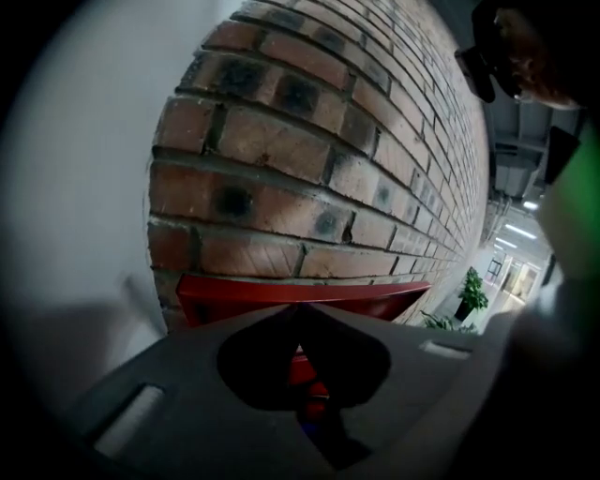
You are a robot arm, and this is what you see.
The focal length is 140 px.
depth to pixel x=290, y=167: 13.8 centimetres
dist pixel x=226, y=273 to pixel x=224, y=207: 7.6 centimetres
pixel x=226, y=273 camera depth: 15.2 centimetres
